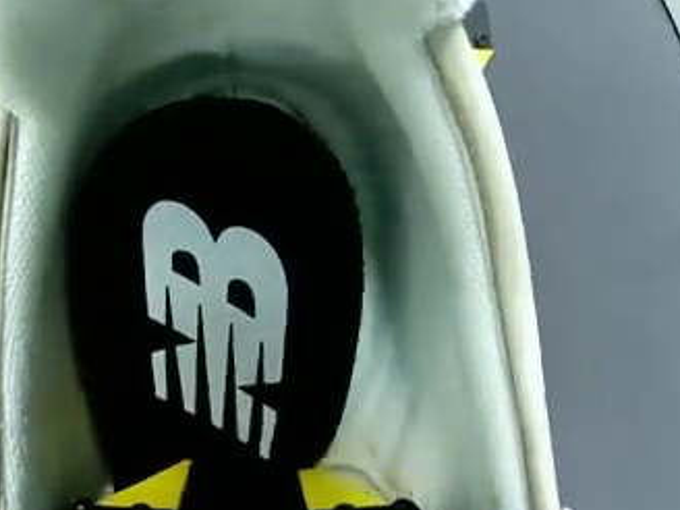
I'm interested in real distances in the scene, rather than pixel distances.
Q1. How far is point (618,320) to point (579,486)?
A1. ~6.6 cm.

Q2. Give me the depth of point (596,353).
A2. ~14.1 cm.

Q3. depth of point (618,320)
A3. ~14.3 cm.

